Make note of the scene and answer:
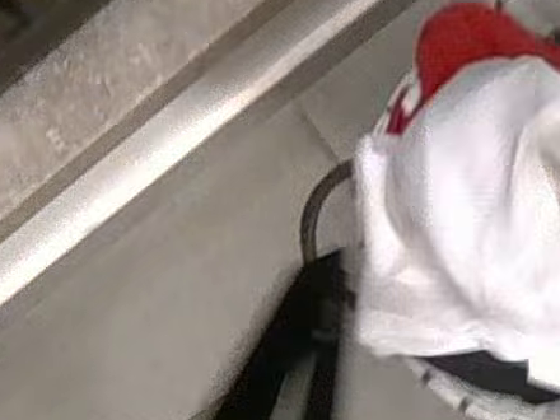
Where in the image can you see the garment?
(526,210)

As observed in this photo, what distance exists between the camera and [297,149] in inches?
41.39

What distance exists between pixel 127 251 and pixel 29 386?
0.239 meters

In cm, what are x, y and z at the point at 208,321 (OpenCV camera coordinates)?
(-8.8, 14.6, 110.0)

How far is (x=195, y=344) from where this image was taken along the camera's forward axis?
110.3cm

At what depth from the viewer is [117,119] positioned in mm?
841

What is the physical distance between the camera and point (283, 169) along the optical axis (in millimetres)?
1063

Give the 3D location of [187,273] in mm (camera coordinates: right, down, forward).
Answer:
(-113, 83, 1107)

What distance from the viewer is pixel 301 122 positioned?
104.3cm

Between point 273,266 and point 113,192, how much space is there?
0.214m

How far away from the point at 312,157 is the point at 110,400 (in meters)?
0.426

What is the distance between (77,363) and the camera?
1.154 meters

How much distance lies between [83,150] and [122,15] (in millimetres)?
132

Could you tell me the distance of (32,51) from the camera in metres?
0.842

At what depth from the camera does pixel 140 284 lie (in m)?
1.125

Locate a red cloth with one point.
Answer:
(471, 37)
